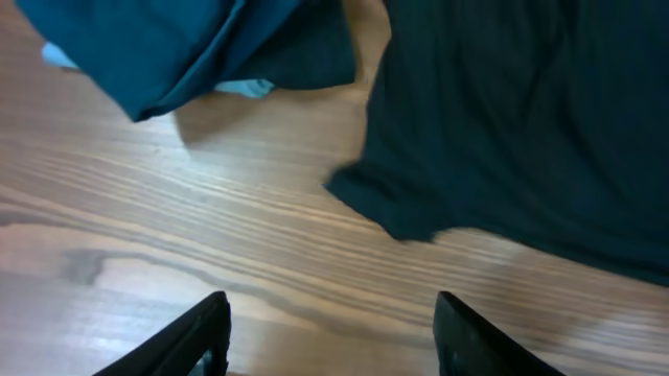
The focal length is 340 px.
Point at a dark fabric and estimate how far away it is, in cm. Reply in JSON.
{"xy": [157, 48], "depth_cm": 27.9}
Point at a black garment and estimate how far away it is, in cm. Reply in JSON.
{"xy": [516, 150], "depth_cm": 38.9}
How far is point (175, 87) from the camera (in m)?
0.301
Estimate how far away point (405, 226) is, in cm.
39.2
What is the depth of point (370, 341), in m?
0.387
